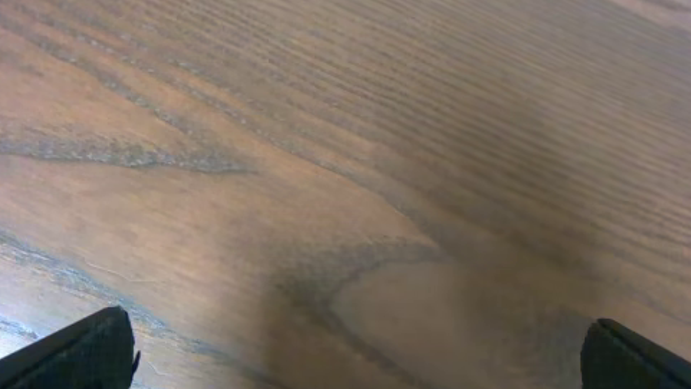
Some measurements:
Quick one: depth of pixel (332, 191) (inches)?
roughly 7.3 in
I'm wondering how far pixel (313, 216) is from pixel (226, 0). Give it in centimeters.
roughly 10.4 cm
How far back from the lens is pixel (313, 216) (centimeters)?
roughly 18.0 cm
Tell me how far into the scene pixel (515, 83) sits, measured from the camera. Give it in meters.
roughly 0.221 m
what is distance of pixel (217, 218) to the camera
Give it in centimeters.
roughly 17.2 cm
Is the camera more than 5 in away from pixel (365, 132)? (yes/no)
yes
